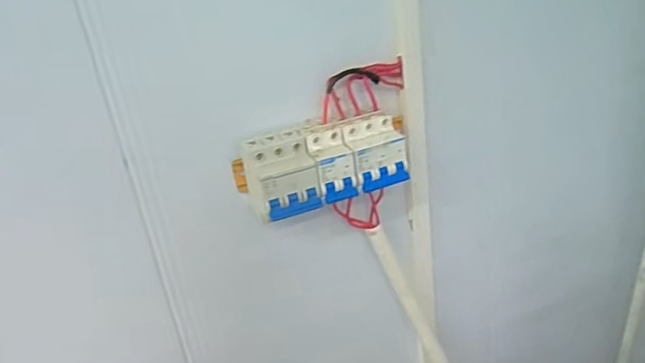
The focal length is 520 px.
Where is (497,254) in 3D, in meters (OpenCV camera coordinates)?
(0.254, 0.106, 0.746)

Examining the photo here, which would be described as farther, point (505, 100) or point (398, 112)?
point (505, 100)

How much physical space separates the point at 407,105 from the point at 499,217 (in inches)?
11.25

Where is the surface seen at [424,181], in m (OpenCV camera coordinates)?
(0.117, -0.001, 0.591)

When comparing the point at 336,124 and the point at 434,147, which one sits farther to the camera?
the point at 434,147

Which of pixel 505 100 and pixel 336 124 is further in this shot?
pixel 505 100

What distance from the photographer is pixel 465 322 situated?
2.437 feet

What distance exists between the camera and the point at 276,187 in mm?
459

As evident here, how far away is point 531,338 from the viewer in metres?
0.79

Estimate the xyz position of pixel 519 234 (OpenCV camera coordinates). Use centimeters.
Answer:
(28.6, 7.7, 74.5)

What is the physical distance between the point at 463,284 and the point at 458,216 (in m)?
0.10

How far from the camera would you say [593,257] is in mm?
742

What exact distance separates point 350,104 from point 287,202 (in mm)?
121

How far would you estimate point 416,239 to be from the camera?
24.14 inches

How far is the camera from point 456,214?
74.5 centimetres

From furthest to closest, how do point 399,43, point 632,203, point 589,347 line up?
point 589,347 → point 632,203 → point 399,43

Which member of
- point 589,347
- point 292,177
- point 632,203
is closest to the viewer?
point 292,177

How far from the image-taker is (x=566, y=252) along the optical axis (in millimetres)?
744

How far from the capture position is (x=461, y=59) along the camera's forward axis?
71.9cm

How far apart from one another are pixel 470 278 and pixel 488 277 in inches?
1.12

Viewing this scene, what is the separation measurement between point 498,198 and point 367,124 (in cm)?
33.2

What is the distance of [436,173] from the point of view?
28.79 inches

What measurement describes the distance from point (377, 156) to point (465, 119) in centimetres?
29.5
